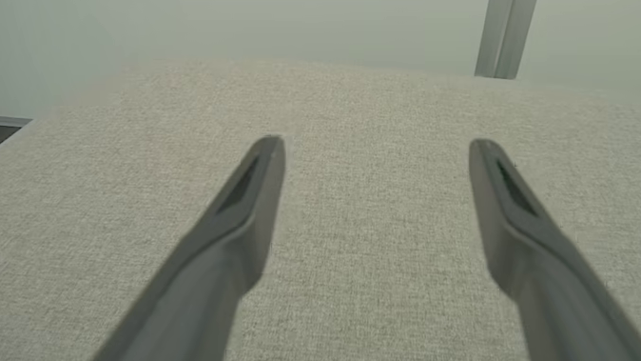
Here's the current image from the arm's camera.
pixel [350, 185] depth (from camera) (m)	0.313
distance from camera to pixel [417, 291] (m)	0.247
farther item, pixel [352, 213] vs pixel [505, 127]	pixel [505, 127]
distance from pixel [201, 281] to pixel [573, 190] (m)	0.304
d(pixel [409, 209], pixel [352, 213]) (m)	0.037
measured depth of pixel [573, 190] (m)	0.309
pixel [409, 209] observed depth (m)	0.294
